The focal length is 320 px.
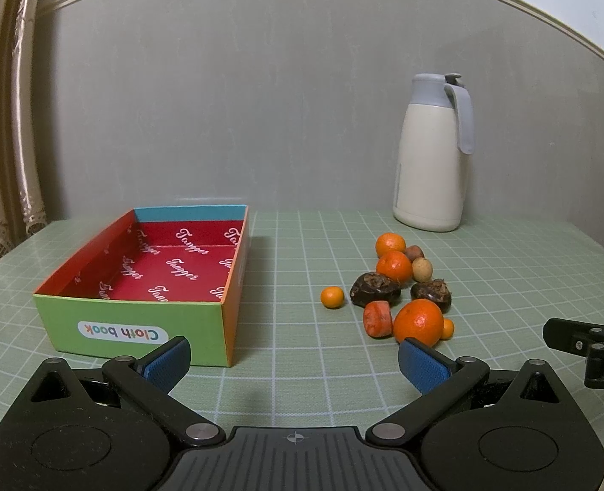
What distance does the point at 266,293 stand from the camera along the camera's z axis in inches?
12.36

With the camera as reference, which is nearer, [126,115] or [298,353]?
[298,353]

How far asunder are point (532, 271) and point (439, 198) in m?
0.19

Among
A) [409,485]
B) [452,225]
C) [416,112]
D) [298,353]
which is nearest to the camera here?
[409,485]

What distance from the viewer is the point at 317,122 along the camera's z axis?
0.56m

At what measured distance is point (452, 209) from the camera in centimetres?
48.4

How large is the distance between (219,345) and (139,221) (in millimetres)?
271

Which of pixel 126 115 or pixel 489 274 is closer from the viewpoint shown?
pixel 489 274

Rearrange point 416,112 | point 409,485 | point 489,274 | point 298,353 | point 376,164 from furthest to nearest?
point 376,164 → point 416,112 → point 489,274 → point 298,353 → point 409,485

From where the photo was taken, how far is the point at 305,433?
0.06 m

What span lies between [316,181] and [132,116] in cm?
39.5

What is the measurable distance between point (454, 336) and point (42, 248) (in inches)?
23.37

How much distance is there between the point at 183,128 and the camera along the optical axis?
54.6 cm

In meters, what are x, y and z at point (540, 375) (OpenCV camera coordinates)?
(0.075, 0.039, 0.071)

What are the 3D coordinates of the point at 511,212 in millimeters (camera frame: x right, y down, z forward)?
(498, -86, 627)

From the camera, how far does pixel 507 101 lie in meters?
0.53

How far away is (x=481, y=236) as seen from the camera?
1.614 feet

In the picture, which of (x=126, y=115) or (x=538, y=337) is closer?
(x=538, y=337)

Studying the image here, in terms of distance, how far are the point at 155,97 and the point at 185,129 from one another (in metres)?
0.09

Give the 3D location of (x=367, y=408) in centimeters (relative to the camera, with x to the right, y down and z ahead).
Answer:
(4.3, 10.5, 18.2)

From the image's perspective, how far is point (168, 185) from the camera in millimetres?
585

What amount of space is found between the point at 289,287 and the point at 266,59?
1.414 ft

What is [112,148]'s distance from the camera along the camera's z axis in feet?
1.79
